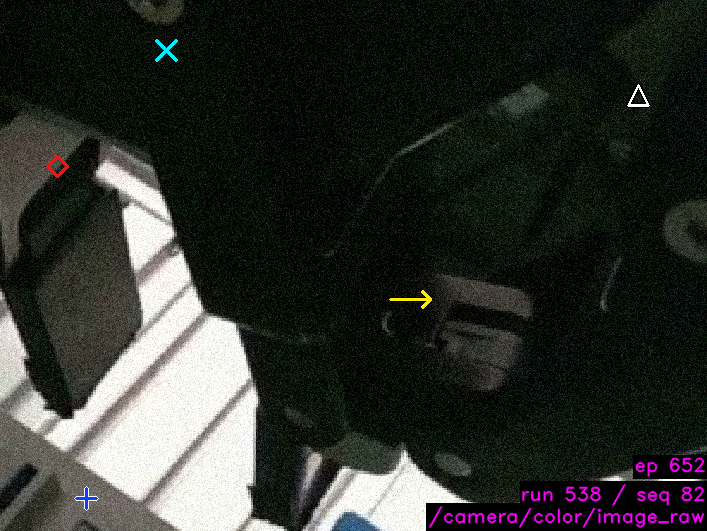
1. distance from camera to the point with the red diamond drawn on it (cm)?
11.5 centimetres
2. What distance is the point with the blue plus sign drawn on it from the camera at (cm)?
34.8 centimetres
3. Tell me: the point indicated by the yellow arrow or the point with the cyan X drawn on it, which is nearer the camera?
the point with the cyan X drawn on it
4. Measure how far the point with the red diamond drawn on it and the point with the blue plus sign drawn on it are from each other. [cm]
26.7 centimetres
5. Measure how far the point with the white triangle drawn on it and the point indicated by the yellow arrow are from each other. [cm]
3.9 centimetres
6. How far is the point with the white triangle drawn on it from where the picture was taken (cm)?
7.4 centimetres
